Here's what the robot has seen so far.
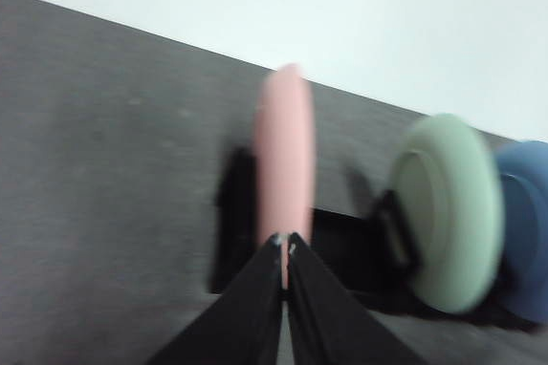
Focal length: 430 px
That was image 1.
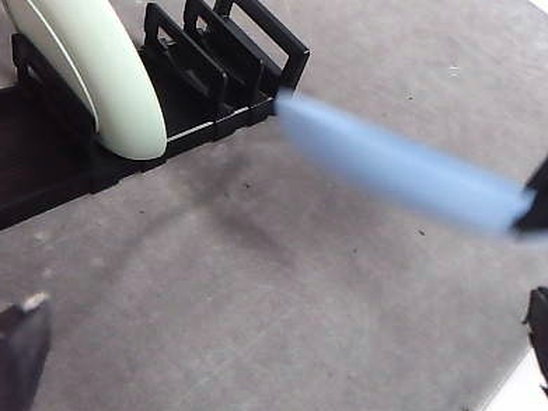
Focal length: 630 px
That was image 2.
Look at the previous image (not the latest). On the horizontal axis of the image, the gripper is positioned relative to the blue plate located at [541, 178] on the left.
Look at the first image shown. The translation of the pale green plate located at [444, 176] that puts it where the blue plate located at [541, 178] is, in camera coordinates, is 11.2 centimetres to the right, 0.5 centimetres down and 4.5 centimetres forward.
